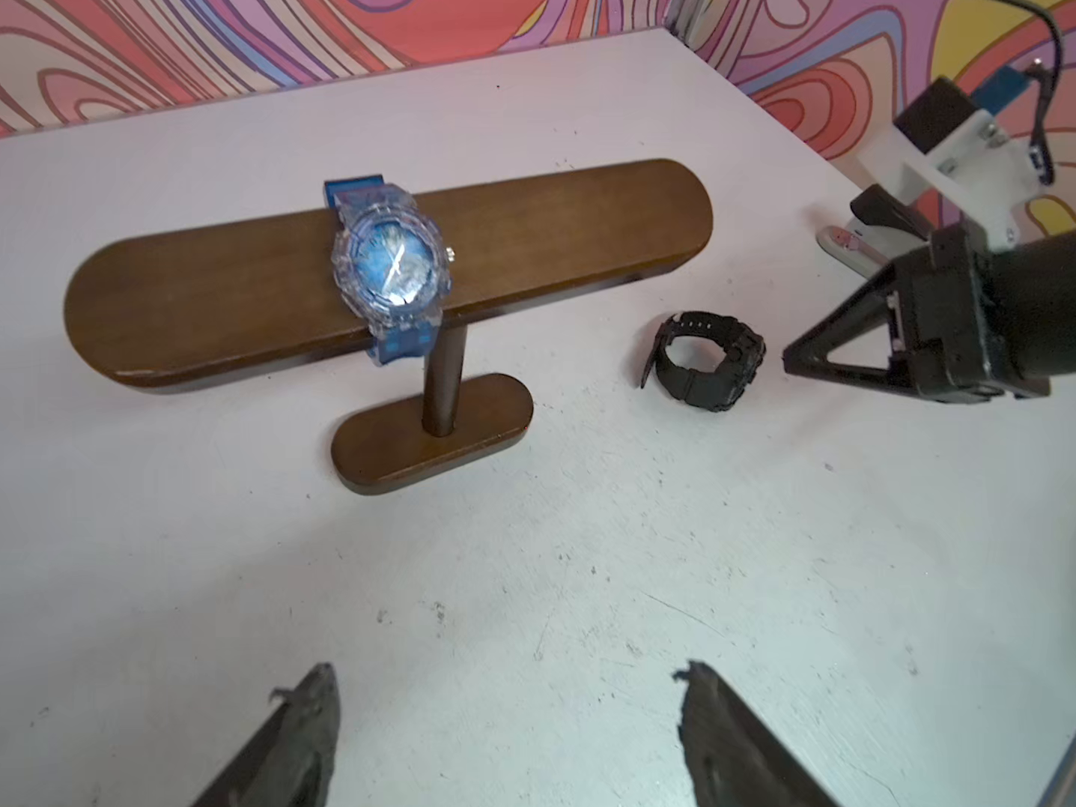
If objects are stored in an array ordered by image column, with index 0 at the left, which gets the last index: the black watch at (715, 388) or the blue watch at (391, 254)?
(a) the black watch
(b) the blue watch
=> (a) the black watch
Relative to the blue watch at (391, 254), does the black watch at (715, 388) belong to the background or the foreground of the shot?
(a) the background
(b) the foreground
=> (a) the background
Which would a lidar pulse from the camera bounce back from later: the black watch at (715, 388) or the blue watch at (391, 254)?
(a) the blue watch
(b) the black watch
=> (b) the black watch
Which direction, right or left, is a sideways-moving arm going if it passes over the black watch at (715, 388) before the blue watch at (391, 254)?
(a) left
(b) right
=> (a) left
